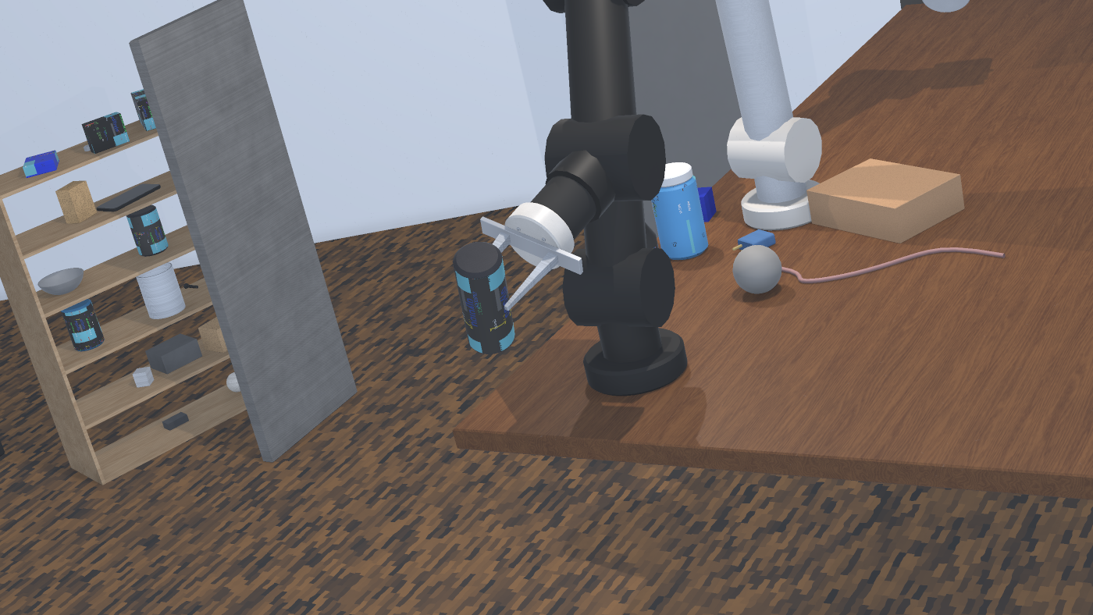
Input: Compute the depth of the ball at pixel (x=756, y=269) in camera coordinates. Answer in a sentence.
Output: The distance from the camera to the ball at pixel (x=756, y=269) is 7.4 ft.
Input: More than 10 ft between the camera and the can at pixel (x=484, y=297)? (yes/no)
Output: no
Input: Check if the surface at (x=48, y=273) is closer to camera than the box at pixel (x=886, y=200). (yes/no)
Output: no
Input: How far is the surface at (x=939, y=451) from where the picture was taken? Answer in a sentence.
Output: The z-distance from the camera to the surface at (x=939, y=451) is 6.0 ft.
